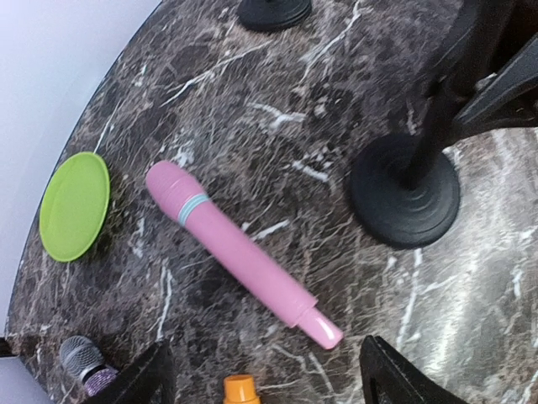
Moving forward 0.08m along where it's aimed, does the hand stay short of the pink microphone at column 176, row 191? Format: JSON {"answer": true}
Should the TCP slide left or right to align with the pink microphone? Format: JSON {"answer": "left"}
